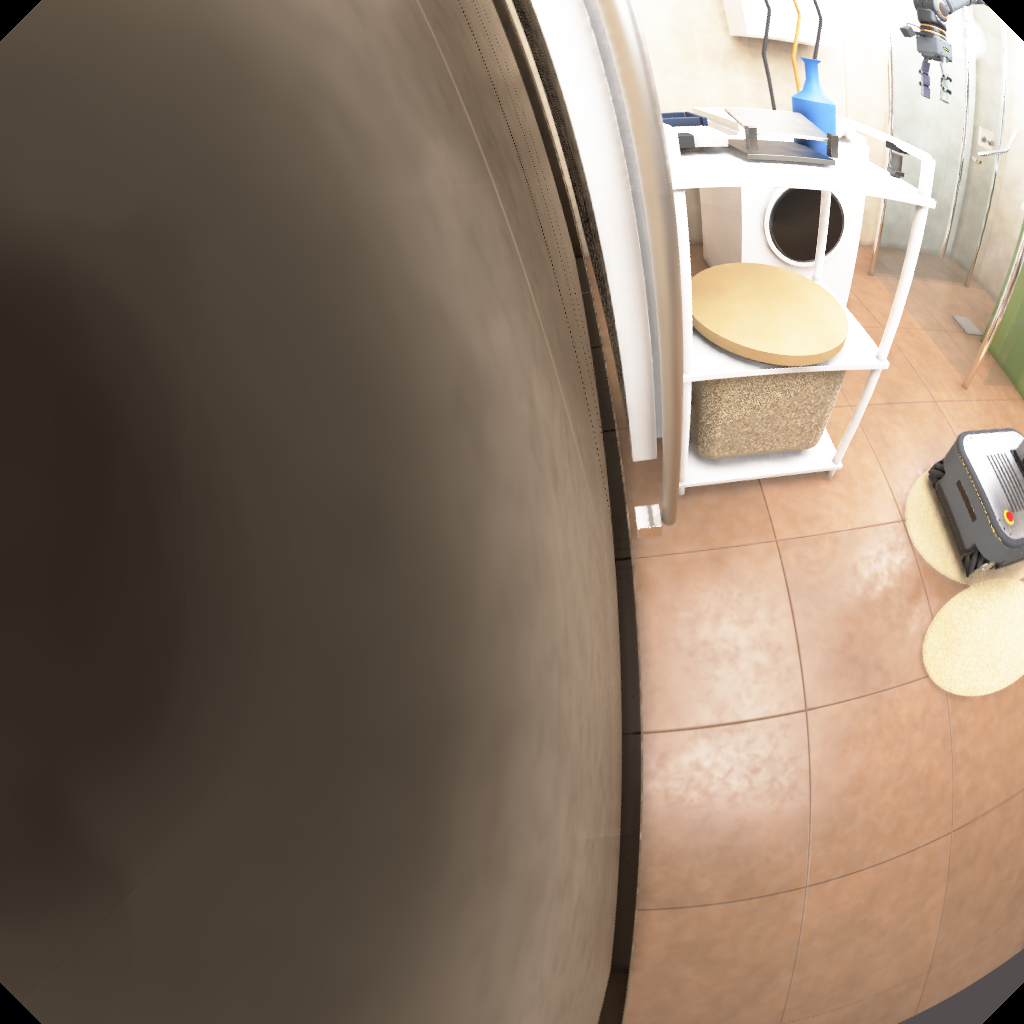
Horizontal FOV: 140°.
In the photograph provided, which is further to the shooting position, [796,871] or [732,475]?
[732,475]

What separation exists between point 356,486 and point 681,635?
3.676ft

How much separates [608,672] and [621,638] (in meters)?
0.477

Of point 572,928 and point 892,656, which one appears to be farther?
point 892,656

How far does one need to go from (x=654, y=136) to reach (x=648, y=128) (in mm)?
11

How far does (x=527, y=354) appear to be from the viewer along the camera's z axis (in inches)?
10.56

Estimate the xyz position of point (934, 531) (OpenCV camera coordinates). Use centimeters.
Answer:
(137.2, 6.3, 86.5)

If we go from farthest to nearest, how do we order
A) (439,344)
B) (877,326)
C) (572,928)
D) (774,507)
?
1. (877,326)
2. (774,507)
3. (572,928)
4. (439,344)

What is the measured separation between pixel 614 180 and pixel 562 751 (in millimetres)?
553

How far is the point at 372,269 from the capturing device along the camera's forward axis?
88mm

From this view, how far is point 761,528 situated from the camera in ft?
3.613

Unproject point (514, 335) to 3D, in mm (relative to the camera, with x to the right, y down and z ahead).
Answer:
(2, -106, 237)

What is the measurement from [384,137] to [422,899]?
216 mm

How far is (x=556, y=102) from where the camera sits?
44.1 cm

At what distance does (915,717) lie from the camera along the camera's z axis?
2.168 ft

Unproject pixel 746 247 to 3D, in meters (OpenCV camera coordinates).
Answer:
(0.982, -1.108, 1.318)

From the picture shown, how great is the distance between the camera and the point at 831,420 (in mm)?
1189

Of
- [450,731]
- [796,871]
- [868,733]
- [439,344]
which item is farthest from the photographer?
[868,733]

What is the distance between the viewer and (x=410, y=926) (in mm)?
61

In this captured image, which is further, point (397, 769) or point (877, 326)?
point (877, 326)

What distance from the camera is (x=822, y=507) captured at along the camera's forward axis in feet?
3.480

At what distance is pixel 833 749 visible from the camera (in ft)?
2.391

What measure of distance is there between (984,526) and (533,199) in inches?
55.96
